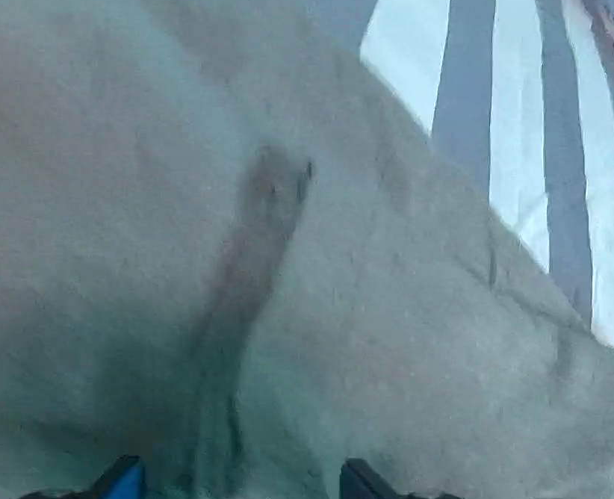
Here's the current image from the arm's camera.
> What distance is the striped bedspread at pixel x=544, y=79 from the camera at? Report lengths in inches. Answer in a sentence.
From where the picture was taken, the striped bedspread at pixel x=544, y=79 is about 16.7 inches away.
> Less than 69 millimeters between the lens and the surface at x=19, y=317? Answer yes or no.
No.
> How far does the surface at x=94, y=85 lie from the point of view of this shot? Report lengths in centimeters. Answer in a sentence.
The camera sees the surface at x=94, y=85 at a depth of 19.5 centimeters.
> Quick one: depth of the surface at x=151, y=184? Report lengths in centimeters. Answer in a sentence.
From the lens, the surface at x=151, y=184 is about 19.5 centimeters away.
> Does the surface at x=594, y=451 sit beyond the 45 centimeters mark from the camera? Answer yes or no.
No.
